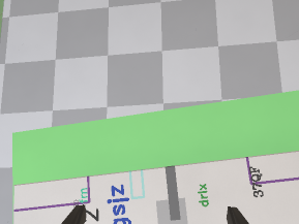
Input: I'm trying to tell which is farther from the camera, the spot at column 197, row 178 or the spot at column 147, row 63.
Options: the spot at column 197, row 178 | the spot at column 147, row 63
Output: the spot at column 147, row 63
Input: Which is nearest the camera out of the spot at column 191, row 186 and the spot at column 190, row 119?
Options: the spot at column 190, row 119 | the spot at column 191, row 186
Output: the spot at column 191, row 186
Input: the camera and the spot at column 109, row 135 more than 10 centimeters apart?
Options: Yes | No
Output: Yes
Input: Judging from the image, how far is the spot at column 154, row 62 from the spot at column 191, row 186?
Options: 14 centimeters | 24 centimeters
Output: 14 centimeters
